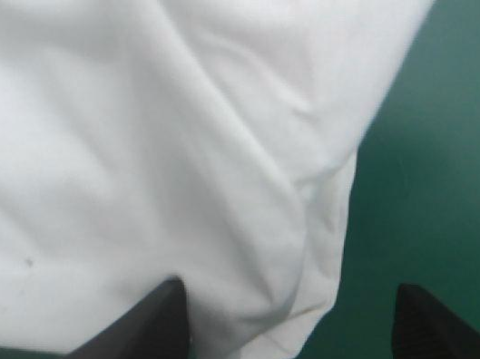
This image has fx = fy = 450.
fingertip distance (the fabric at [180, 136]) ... 6.0 cm
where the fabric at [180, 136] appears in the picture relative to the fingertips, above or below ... above
